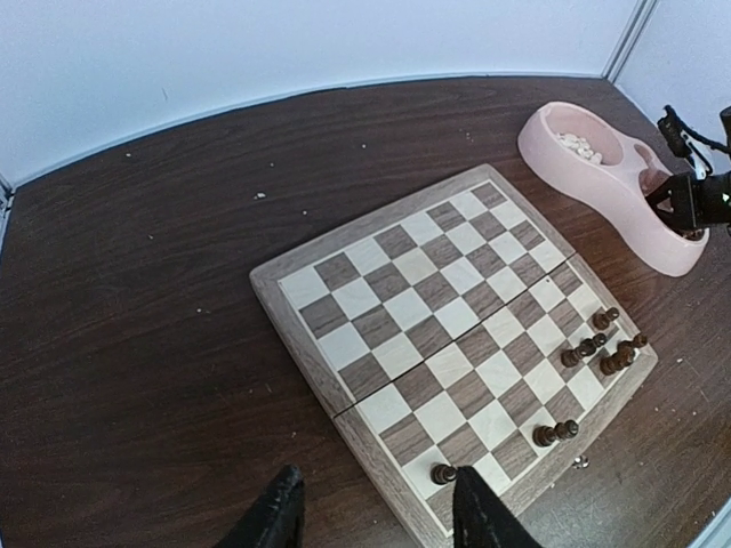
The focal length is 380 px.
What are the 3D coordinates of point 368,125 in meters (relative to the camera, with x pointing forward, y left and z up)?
(0.465, 0.010, 0.205)

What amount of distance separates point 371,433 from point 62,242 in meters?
0.40

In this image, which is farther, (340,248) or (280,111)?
(280,111)

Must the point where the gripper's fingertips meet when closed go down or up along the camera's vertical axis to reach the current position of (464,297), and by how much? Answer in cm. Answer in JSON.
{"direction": "up", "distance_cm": 4.2}

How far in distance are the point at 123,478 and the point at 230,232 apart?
10.02 inches

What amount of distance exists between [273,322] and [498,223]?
236 millimetres

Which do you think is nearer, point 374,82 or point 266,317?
point 266,317

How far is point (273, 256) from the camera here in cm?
35.8

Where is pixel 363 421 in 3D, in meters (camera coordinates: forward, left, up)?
(0.267, 0.009, -0.099)

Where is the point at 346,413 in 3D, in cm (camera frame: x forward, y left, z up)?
(26.9, 2.1, -9.4)

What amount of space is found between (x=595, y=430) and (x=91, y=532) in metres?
0.44

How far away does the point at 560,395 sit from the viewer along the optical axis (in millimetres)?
289

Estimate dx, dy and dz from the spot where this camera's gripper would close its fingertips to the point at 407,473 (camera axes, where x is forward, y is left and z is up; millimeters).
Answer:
(158, -21, -81)

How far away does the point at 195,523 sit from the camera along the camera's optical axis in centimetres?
23.6

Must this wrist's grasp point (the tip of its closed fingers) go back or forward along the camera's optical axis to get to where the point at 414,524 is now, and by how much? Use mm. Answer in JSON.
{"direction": "forward", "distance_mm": 140}

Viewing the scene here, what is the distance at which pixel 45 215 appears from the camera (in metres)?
0.36

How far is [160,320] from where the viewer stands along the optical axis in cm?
31.4

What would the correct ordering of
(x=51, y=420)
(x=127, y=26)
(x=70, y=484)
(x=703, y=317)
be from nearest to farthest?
(x=70, y=484) → (x=51, y=420) → (x=127, y=26) → (x=703, y=317)

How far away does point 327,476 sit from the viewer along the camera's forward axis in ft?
0.88

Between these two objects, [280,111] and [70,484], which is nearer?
[70,484]

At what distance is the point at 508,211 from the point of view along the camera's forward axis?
38.0 cm

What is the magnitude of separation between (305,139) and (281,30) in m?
0.17

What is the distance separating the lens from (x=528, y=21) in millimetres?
521

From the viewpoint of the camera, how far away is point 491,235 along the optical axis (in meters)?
0.36

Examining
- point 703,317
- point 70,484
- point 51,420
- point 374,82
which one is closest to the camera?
point 70,484

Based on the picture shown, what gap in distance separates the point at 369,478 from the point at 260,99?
0.49 meters

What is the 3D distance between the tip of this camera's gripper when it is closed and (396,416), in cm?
18.4
